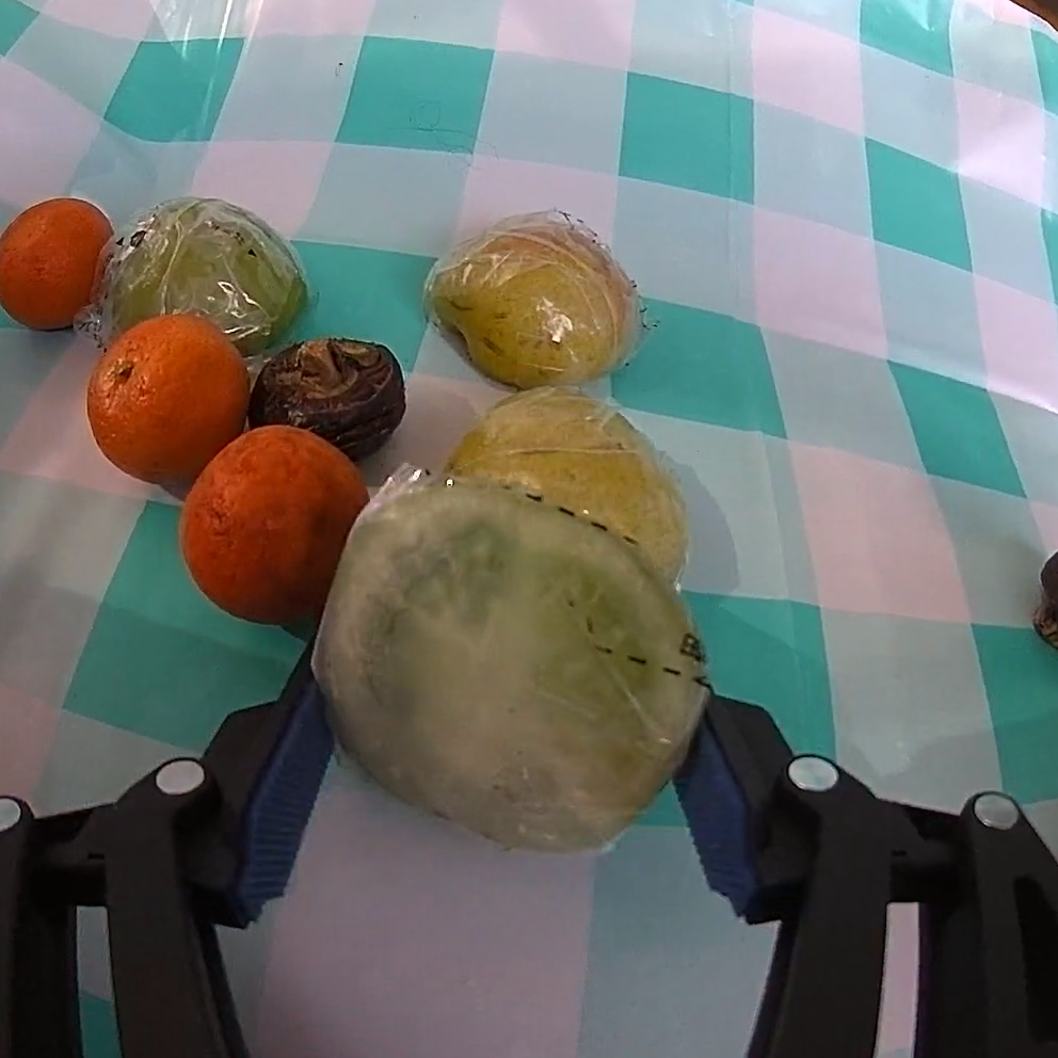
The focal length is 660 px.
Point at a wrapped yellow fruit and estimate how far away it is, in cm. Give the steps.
Location: (588, 457)
Edges: (480, 417), (686, 513)
Size in pixels = sqrt((686 - 480)^2 + (513 - 417)^2) = 227 px
Real size ≈ 5.1 cm
Depth = focal length * real size / size in pixels = 660 * 5.1 / 227 = 14.8 cm
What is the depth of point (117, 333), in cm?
16.4
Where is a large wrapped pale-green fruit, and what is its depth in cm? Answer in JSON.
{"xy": [502, 638], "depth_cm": 8.7}
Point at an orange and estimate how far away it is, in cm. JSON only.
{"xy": [273, 521], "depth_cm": 11.4}
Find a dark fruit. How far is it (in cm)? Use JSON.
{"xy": [329, 395], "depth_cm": 15.0}
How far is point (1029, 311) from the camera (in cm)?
23.0
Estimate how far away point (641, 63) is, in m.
0.238
